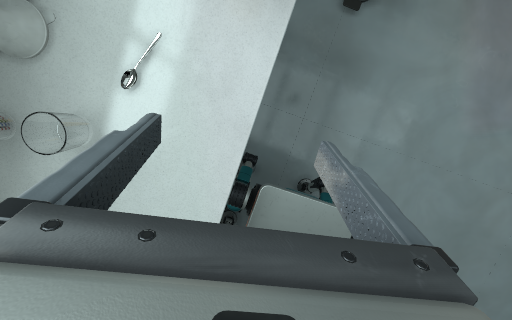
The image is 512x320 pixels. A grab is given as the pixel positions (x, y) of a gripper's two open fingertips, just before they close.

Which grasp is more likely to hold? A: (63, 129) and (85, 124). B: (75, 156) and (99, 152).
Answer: A

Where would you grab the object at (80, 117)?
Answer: [[67, 109], [73, 154]]

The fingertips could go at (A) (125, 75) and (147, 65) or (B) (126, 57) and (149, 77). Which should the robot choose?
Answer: B

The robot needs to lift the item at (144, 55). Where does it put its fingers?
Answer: [[132, 59], [144, 71]]

